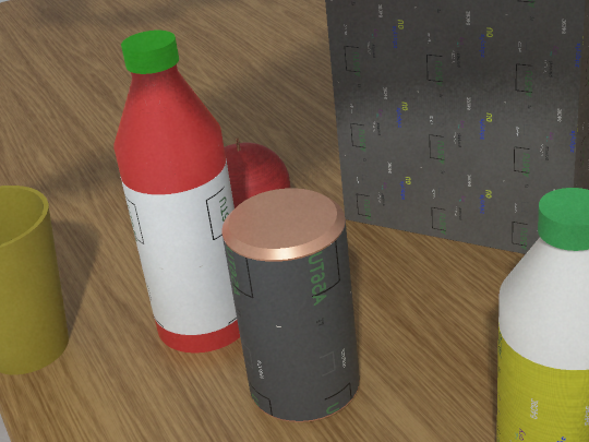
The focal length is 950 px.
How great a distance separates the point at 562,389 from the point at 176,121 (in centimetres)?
24.9

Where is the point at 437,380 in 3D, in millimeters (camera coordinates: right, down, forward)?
(85, 94, 561)

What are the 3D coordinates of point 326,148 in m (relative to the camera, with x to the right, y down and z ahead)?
(0.028, -0.062, 0.809)

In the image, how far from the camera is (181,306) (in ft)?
1.918

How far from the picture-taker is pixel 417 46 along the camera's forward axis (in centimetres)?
60.6

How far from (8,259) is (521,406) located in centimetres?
30.0

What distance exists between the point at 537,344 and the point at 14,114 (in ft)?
2.171

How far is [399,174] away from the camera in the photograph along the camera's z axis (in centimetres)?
66.7

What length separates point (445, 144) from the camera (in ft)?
2.087

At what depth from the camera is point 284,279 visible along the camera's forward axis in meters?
0.483

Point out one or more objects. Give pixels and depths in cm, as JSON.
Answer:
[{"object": "can", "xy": [293, 302], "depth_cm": 49.2}, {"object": "bottle", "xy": [176, 196], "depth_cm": 54.1}, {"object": "cup", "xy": [2, 276], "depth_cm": 55.5}]

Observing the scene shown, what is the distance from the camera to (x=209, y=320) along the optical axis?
59.2cm

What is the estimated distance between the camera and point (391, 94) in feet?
2.083

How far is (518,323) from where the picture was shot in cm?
42.2
